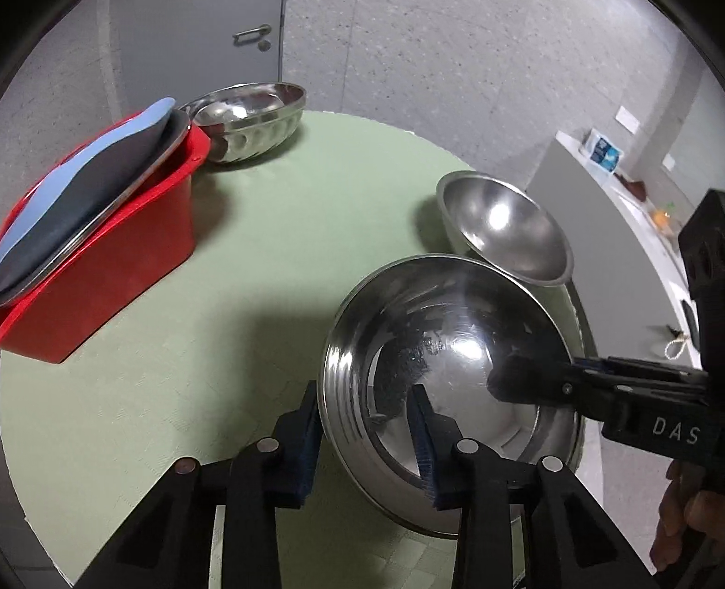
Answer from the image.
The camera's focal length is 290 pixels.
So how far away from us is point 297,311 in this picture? The camera sees point 297,311 at a depth of 21.0cm.
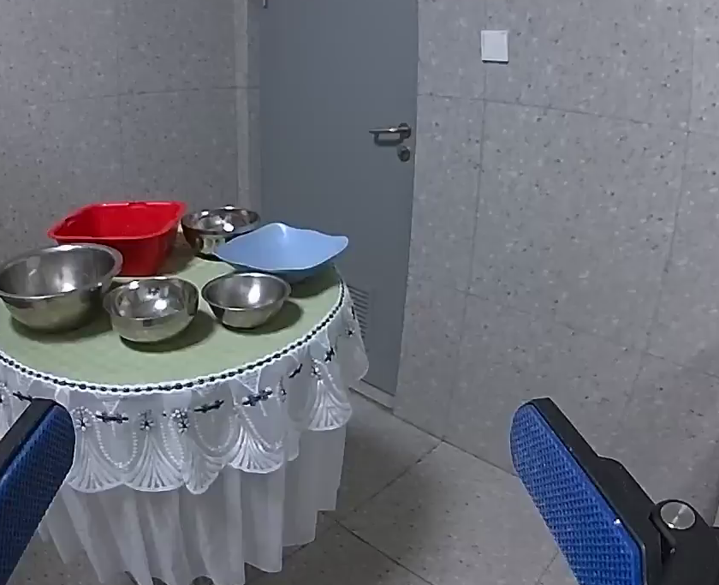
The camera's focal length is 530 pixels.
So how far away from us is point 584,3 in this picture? The camera sees point 584,3 at a depth of 120.4cm.
